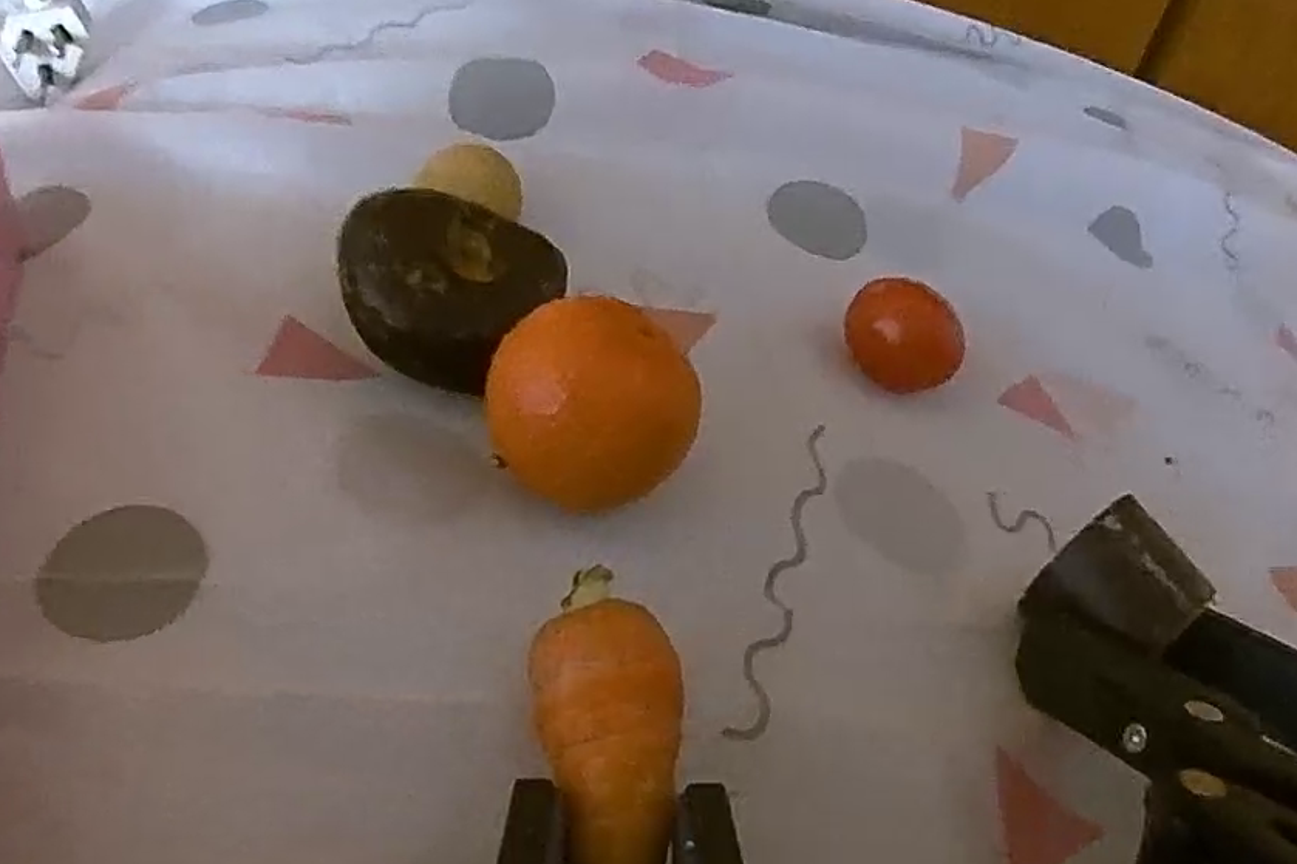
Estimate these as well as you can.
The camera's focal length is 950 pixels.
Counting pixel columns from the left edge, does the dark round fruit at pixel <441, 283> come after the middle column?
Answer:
no
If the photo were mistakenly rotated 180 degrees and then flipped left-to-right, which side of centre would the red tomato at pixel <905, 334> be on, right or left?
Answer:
right
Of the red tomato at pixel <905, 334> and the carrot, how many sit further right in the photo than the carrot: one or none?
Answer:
one
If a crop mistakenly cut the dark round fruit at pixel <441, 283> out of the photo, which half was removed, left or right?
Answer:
left
